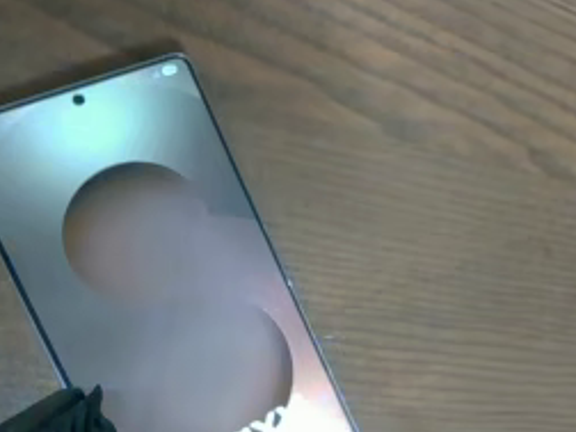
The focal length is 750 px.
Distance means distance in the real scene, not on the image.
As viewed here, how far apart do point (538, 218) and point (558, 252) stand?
20 millimetres

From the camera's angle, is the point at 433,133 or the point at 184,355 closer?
the point at 184,355

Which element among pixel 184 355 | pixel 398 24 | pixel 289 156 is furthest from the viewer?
pixel 398 24

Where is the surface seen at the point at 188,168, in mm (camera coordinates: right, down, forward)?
(-32, -17, 267)

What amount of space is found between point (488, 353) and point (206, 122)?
155 mm

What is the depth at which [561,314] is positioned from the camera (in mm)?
336

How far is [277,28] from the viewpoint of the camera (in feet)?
0.97

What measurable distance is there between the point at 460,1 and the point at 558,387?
185mm

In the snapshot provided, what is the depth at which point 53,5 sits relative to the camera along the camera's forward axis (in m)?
0.27

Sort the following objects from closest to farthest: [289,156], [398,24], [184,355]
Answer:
[184,355] < [289,156] < [398,24]

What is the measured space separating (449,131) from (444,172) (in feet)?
0.06

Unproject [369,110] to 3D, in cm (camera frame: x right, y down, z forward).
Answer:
(3.4, -4.4, 30.7)

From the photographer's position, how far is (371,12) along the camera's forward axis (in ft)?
1.02

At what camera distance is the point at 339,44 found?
1.000 ft

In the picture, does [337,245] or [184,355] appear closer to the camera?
[184,355]

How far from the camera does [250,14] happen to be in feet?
0.95

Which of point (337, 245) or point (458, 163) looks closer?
point (337, 245)

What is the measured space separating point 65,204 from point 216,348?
0.07m

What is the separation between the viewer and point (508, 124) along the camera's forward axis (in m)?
0.34

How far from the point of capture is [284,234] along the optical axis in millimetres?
287

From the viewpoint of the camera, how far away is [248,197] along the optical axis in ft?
0.90

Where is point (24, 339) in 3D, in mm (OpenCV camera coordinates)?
(-77, 37, 252)

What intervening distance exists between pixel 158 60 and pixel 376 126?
9.1cm
